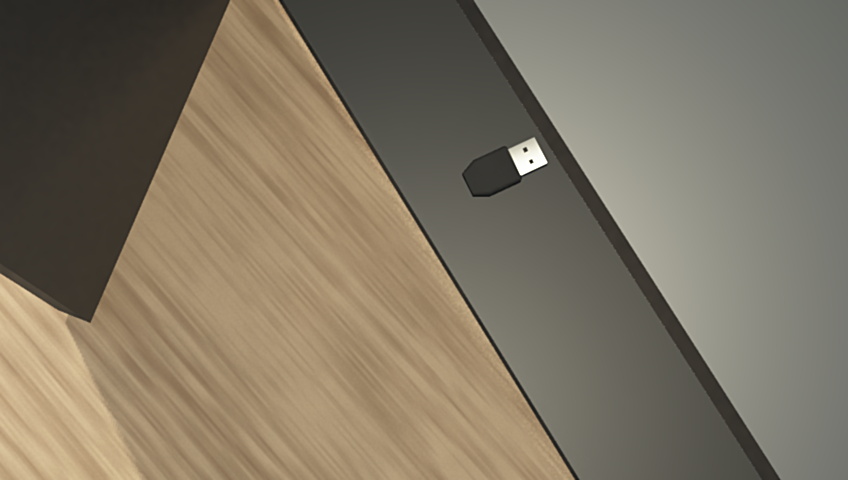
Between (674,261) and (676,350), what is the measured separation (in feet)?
1.031

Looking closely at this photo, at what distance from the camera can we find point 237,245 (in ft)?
2.124

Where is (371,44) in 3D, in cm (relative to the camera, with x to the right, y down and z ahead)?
(-2.1, -7.9, 64.7)

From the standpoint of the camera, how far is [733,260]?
12.52 inches

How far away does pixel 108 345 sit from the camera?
0.640m

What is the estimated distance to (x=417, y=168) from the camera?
638 mm

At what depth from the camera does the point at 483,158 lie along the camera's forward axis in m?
0.631

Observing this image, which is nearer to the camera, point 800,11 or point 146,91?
point 800,11

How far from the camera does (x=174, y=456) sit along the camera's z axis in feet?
2.073

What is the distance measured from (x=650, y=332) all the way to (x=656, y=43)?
31.3 centimetres

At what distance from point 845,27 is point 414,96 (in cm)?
32.9

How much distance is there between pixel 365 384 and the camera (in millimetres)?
638

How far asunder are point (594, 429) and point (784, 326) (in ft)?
1.015

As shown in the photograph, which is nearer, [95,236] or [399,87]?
[95,236]

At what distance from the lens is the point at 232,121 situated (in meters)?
0.656

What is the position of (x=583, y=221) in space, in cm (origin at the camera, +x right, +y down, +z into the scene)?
(6.3, -0.7, 63.5)

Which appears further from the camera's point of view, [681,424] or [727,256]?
[681,424]
